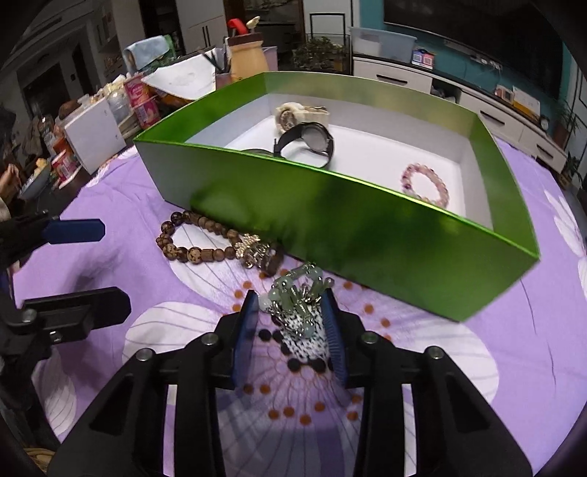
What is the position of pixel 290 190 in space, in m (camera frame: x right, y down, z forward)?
(0.000, -0.022, 0.103)

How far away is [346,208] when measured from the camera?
9.3 centimetres

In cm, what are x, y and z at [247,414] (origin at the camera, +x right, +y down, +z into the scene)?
(-2.2, 9.3, 9.1)

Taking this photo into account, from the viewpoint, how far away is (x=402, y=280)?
108 mm

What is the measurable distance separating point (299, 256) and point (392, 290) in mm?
62

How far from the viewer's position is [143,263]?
15.6 centimetres

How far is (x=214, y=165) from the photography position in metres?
0.117

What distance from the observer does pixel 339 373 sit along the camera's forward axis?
2.86 inches

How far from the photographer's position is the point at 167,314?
12.9cm

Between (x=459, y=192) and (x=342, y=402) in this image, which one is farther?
(x=459, y=192)

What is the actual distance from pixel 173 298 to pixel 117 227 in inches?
4.88

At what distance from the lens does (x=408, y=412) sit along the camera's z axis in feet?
0.269

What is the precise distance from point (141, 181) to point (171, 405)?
25.0 centimetres

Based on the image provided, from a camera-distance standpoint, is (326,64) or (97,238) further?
(326,64)

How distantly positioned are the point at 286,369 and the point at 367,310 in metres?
0.058

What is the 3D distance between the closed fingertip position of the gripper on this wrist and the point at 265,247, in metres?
0.038

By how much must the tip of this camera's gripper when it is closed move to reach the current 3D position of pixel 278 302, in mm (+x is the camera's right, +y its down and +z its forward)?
(-8, 1, 0)

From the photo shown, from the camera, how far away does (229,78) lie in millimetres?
338

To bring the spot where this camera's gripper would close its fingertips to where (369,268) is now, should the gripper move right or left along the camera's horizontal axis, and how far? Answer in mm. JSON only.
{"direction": "right", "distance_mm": 42}

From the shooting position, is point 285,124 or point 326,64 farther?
point 326,64

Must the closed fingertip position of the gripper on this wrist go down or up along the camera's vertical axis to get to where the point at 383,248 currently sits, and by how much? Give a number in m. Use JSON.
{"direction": "up", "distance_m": 0.032}

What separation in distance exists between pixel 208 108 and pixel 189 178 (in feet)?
0.385

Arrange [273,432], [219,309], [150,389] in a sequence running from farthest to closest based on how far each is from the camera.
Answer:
[219,309]
[273,432]
[150,389]

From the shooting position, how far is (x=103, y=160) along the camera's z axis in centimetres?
30.6

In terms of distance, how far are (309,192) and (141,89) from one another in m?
0.462

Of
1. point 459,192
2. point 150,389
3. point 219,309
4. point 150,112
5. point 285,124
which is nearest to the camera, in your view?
point 150,389

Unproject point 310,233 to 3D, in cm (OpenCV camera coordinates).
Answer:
(1.1, -0.3, 12.0)
